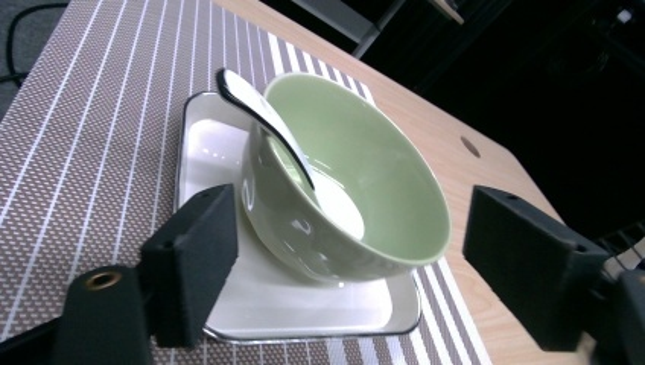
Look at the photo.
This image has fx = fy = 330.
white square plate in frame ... yes
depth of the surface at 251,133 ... 5.7 inches
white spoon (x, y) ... 265,126
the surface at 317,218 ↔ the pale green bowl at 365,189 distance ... 4.2 inches
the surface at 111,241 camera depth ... 5.5 inches
